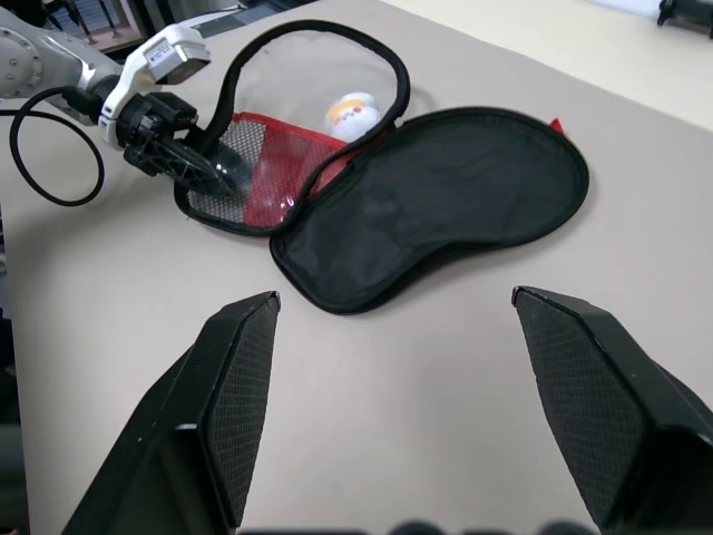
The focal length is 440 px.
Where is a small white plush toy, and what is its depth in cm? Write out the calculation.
Pixel: (354, 114)
Opposite edges: (330, 133), (374, 98)
Apparent size = sqrt((374 - 330)^2 + (133 - 98)^2) = 56 px
True size: about 5.6 cm
Depth = focal length * true size / apparent size = 440 * 5.6 / 56 = 44.0 cm
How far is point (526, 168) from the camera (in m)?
0.359
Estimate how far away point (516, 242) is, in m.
0.307
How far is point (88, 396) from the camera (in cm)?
27.6
